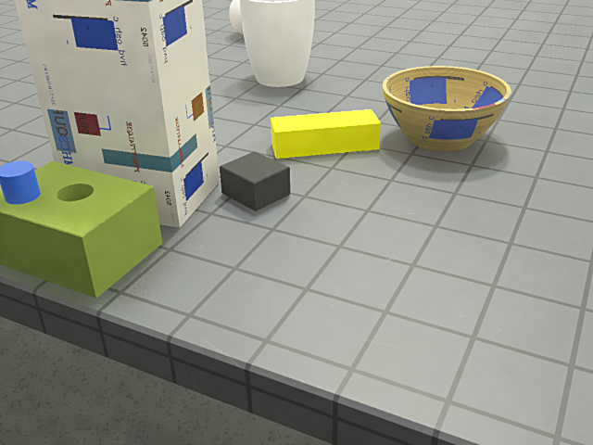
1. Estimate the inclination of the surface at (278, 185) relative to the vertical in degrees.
0
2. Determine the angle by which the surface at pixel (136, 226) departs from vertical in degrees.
0
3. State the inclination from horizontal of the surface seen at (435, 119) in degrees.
74
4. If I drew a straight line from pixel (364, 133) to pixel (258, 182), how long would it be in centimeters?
10.1
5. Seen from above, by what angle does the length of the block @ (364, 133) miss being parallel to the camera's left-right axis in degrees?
9
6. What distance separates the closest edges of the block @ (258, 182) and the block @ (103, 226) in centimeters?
5.6
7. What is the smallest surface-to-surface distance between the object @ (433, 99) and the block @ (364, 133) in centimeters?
1.0
